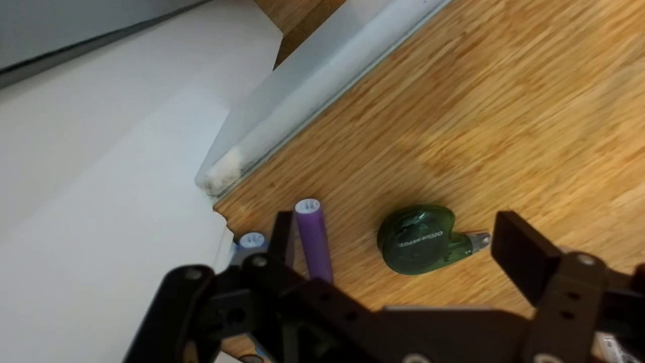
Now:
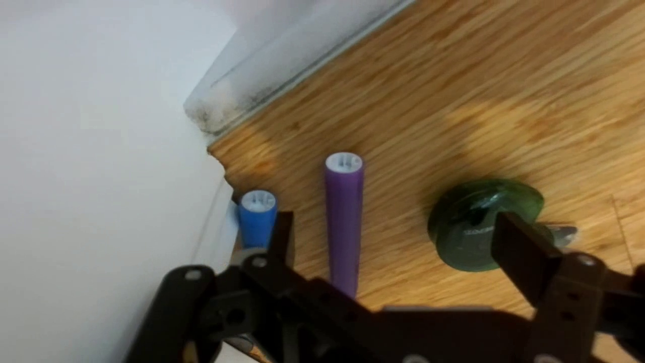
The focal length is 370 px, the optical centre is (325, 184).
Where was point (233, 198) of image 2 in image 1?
[233, 240]
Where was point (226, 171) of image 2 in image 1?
[227, 222]
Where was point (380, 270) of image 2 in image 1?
[353, 284]
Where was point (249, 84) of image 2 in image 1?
[237, 161]
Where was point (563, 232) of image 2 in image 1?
[478, 238]
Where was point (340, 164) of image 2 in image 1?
[306, 207]
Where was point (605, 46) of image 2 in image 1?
[464, 112]
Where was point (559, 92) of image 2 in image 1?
[444, 142]
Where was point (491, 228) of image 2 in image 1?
[417, 239]
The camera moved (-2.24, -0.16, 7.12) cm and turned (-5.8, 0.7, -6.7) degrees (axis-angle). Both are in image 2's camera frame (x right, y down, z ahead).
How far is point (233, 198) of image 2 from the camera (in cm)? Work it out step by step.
In image 1: (233, 240)
Lens distortion: small
With the camera's turn undone = (233, 240) rotated by (5.8, -0.7, 6.7) degrees = (225, 191)
Parallax in x = 225 - 233 = -8 px, too small to triangulate
Depth: about 18.8 cm
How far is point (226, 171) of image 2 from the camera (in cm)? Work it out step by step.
In image 1: (227, 222)
Lens distortion: small
With the camera's turn undone = (227, 222) rotated by (5.8, -0.7, 6.7) degrees = (221, 173)
Parallax in x = 221 - 226 = -5 px, too small to triangulate
Depth: about 17.8 cm
